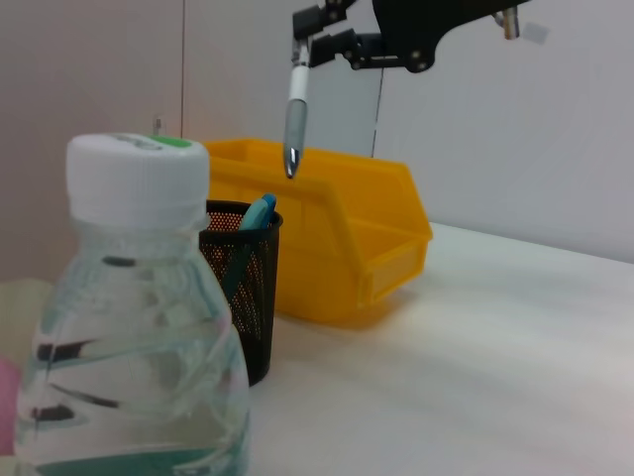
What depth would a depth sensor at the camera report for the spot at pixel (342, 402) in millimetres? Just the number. 377
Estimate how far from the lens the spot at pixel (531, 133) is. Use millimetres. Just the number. 791
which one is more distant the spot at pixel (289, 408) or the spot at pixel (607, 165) spot at pixel (607, 165)
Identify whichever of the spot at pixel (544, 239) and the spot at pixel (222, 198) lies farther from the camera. spot at pixel (544, 239)
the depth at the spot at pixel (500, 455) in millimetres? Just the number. 339
